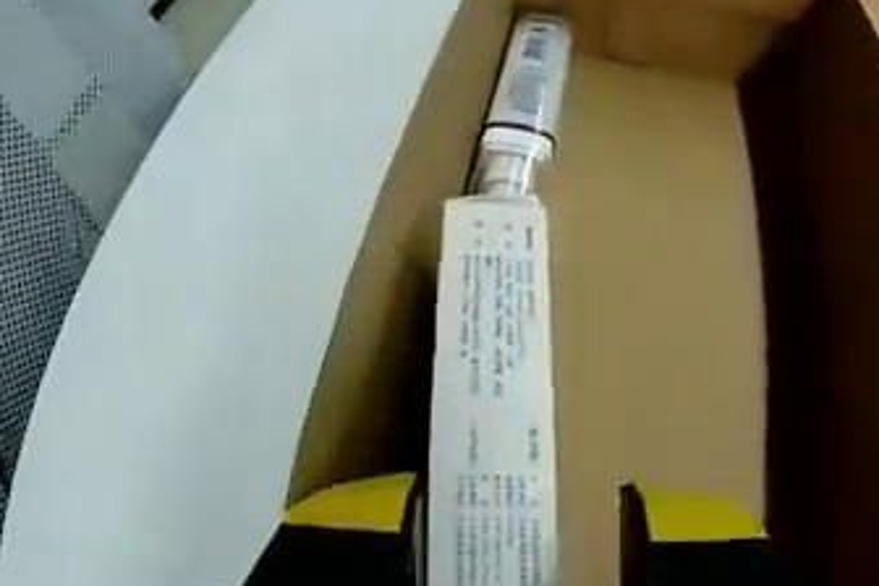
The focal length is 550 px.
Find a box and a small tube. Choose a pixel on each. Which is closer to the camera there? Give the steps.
Box: at (822, 328), depth ≈ 18.1 cm
Small tube: at (519, 132), depth ≈ 20.9 cm
Compare the depths: 18.1 < 20.9
Closer to the camera: box
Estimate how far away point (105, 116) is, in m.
0.226
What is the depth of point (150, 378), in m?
0.172
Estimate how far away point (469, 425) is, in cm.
11.1
